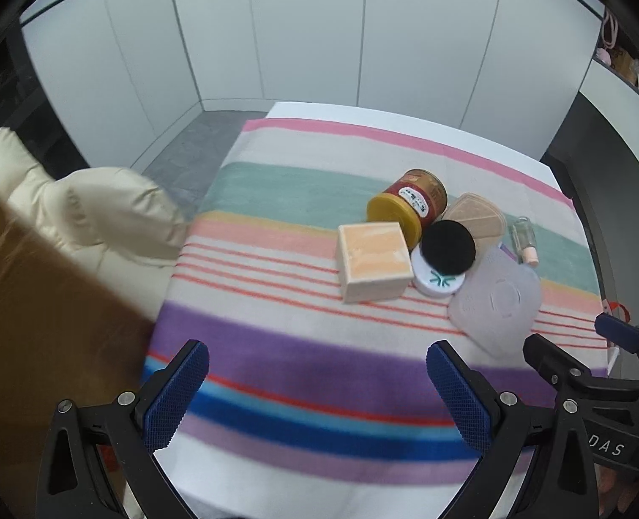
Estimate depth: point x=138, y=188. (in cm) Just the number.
22.3
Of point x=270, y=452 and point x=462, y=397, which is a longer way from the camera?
point x=270, y=452
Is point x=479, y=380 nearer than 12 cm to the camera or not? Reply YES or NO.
YES
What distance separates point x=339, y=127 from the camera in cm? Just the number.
34.6
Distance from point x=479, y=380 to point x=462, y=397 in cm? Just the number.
0.9
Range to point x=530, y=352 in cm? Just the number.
10.6
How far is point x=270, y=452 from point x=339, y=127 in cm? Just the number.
39.8
